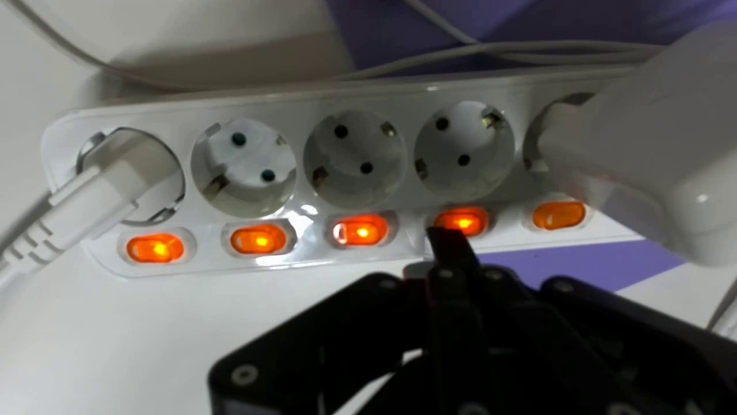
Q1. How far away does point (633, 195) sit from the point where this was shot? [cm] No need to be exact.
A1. Around 11 cm.

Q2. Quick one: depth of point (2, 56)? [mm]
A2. Looks like 178 mm.

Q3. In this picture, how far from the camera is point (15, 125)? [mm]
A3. Point (15, 125) sits about 188 mm away.

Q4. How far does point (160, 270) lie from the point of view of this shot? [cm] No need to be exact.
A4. Around 18 cm.

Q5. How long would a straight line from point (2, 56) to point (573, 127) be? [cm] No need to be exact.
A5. About 23 cm apart.

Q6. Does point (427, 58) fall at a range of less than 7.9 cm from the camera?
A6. No

